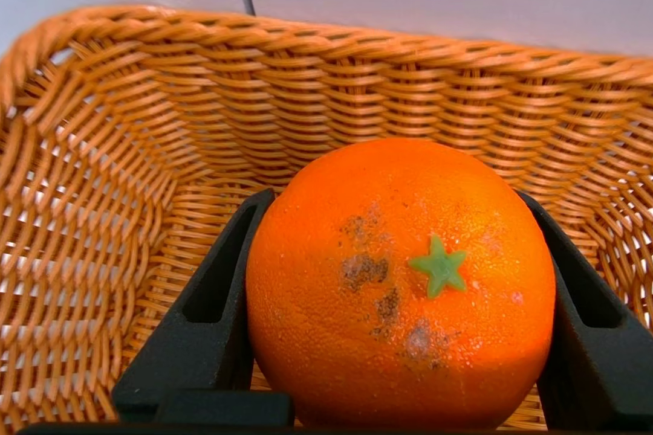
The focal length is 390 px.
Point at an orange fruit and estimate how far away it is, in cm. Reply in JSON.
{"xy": [399, 277], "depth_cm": 6.8}
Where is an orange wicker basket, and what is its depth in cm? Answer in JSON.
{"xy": [158, 109], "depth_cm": 17.8}
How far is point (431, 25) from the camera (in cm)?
14.8
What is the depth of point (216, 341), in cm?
7.3
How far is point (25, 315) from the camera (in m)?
0.143
